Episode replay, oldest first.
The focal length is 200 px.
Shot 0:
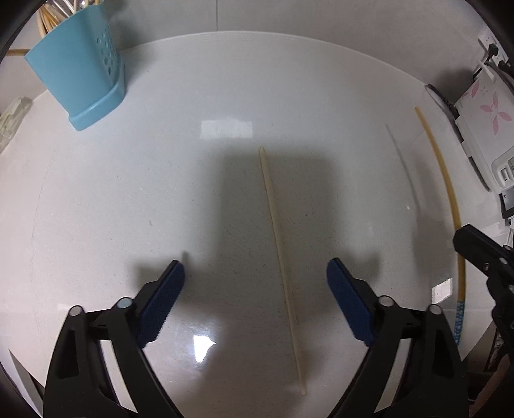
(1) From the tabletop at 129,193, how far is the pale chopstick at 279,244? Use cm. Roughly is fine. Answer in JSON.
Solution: {"value_cm": 12}
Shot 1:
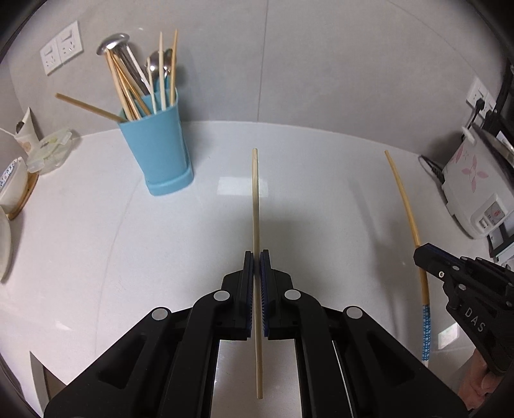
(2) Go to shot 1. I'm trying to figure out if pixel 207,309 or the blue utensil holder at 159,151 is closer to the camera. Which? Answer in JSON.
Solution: {"value": "pixel 207,309"}
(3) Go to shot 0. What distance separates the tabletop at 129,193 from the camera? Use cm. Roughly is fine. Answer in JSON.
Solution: {"value_cm": 13}
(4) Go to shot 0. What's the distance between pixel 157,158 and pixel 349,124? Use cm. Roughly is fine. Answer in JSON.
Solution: {"value_cm": 18}
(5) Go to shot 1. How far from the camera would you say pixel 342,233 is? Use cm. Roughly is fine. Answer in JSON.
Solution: {"value_cm": 26}
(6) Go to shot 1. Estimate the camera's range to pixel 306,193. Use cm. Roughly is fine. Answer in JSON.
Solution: {"value_cm": 30}
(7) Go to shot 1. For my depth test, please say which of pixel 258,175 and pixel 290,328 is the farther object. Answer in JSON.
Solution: {"value": "pixel 258,175"}
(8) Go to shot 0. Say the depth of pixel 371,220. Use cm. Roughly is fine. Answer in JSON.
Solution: {"value_cm": 14}
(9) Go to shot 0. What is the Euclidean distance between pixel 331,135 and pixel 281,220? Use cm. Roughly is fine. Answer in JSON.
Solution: {"value_cm": 10}
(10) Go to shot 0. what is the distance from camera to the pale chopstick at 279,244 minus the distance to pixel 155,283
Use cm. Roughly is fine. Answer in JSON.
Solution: {"value_cm": 5}
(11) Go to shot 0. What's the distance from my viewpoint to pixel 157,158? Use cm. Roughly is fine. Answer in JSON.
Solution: {"value_cm": 14}
